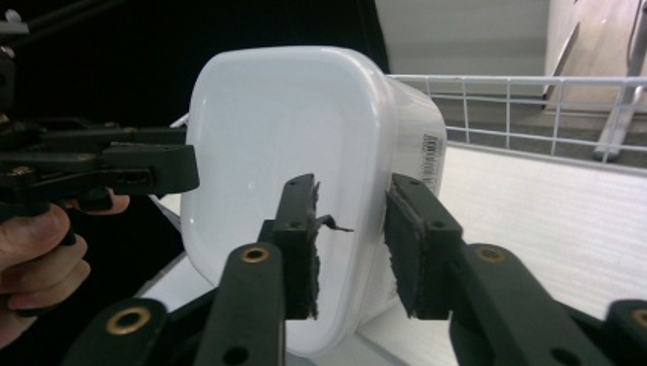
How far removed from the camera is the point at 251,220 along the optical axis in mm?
176

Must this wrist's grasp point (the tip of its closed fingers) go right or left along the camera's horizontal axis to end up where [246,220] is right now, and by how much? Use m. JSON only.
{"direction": "left", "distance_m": 0.050}

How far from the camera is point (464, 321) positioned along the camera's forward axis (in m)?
0.068

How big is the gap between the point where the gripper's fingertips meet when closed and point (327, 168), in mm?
20

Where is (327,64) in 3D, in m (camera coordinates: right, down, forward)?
(0.002, -0.045, 0.127)

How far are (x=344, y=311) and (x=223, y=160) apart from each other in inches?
4.13

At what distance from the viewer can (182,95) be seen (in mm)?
1094

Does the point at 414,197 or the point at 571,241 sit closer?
the point at 414,197

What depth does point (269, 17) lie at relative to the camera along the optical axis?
122.3 cm

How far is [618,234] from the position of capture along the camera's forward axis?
0.514ft

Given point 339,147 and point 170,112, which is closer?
point 339,147

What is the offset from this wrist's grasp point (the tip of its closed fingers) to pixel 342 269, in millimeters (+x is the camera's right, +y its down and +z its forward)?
(-2, 24, 5)

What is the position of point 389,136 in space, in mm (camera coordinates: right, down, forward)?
(21, -15, 107)

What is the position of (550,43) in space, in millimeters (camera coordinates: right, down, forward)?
(939, -576, 1360)

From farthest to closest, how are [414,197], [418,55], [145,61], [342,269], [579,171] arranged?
[418,55] > [145,61] > [579,171] > [342,269] > [414,197]

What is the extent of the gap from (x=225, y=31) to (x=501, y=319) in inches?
49.31

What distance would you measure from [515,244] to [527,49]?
1558 mm

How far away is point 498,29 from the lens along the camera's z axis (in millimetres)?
1403

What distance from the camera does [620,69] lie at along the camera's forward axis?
150.2cm

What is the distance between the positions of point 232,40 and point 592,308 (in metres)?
1.229

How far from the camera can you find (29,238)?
0.507 feet

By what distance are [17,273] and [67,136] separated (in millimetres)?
79

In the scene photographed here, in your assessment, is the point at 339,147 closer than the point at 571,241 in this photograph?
Yes

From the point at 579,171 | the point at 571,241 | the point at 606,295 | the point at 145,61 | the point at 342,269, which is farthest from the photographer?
the point at 145,61

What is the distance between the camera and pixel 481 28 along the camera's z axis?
4.713ft

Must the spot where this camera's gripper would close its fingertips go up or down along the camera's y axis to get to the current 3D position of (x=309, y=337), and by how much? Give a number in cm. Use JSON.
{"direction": "down", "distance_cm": 5.8}

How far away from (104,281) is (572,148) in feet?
5.589
